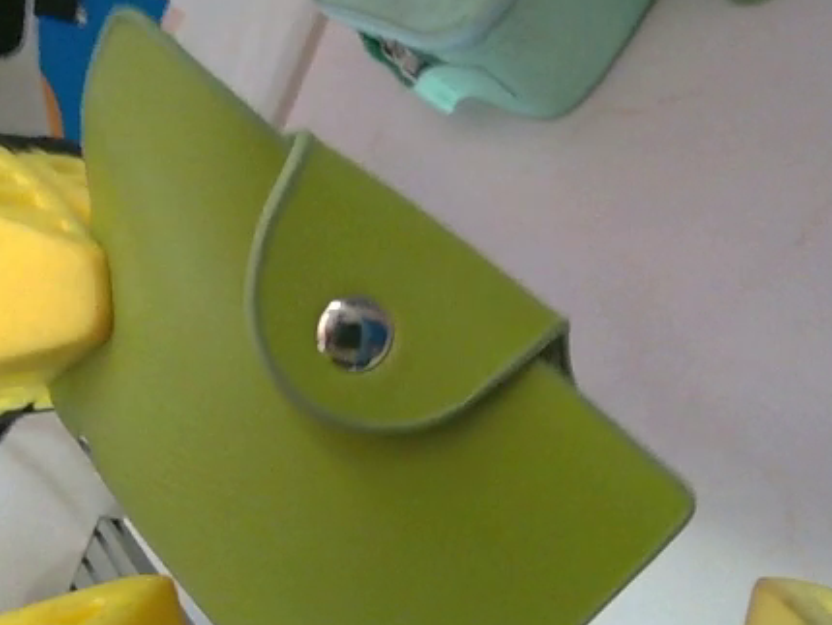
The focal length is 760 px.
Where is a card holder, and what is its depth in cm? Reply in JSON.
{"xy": [362, 457], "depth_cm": 11.0}
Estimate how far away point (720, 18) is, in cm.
38.1
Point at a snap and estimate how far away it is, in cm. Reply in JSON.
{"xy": [358, 333], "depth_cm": 10.2}
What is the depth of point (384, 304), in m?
0.103
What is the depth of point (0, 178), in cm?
14.3
